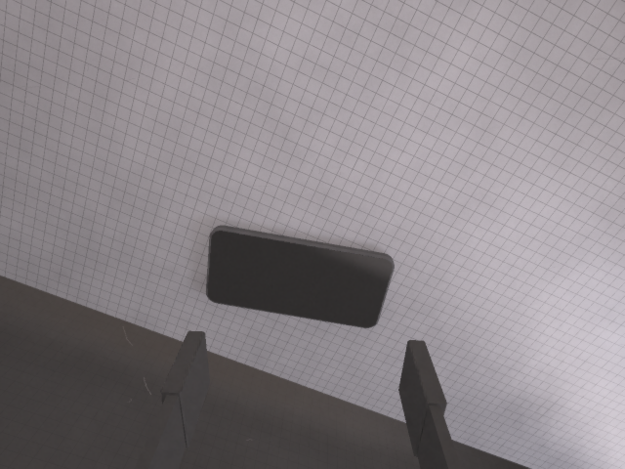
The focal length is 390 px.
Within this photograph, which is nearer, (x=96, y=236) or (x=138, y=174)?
(x=138, y=174)

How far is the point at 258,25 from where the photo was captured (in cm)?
25.6

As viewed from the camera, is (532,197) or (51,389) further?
(51,389)

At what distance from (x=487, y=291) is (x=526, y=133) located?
5.25 inches

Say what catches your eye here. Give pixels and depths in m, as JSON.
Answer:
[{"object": "phone", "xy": [297, 277], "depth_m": 0.326}]

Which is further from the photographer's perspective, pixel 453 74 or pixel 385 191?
pixel 385 191

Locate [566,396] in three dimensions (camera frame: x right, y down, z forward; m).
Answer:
(0.248, 0.157, 0.378)

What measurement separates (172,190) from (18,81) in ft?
0.42

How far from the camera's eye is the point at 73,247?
1.092ft

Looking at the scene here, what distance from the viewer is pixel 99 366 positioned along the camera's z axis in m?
0.36

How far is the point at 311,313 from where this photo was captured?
340 millimetres

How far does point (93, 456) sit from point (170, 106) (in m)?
0.27

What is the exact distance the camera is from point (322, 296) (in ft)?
1.09

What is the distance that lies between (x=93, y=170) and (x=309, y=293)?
0.650ft

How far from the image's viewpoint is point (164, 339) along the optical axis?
41.6cm

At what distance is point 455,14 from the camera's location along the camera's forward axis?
248 mm

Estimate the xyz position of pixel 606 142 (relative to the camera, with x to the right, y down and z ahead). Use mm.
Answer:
(210, -66, 277)

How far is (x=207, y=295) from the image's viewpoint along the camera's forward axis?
1.108ft
